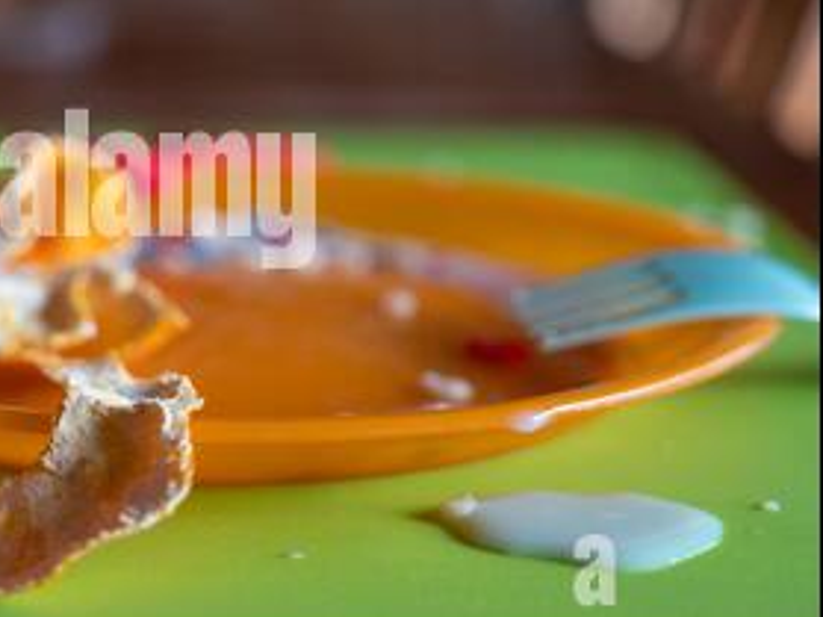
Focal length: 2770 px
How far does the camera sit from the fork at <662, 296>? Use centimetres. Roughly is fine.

about 49 centimetres

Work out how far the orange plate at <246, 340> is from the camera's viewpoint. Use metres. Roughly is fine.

about 0.51 metres

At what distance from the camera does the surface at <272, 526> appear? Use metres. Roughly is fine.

about 0.43 metres

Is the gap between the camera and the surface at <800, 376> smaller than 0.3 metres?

no

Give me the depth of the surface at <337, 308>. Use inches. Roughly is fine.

about 21 inches

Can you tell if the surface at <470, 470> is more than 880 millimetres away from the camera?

no

